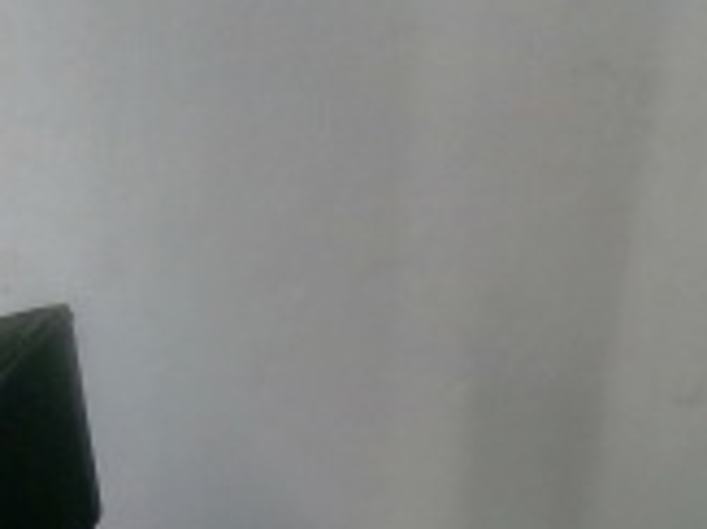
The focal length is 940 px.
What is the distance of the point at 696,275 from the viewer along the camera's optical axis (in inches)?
8.15

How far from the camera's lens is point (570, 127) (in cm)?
20.3

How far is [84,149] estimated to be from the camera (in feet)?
0.745

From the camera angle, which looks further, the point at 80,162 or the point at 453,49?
the point at 80,162

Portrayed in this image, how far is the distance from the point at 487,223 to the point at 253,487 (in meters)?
0.094

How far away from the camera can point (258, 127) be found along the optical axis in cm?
21.7

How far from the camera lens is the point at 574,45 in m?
0.198

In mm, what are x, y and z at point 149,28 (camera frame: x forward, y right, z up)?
(215, -44, 52)

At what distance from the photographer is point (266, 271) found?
8.96 inches

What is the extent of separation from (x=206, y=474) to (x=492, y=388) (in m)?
0.080

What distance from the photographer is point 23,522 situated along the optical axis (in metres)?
0.086

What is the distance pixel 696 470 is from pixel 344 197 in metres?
0.108

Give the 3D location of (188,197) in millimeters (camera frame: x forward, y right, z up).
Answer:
(226, -38, 15)

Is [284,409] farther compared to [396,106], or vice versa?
[284,409]

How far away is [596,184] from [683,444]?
6.8 cm

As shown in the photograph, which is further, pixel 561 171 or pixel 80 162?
pixel 80 162

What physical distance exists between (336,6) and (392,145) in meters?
0.032

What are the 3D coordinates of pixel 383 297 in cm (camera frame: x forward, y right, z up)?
(22.4, 0.8, -0.8)

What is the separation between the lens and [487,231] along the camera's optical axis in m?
0.214

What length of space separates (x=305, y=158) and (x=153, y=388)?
0.073m

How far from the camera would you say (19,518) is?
8.6cm
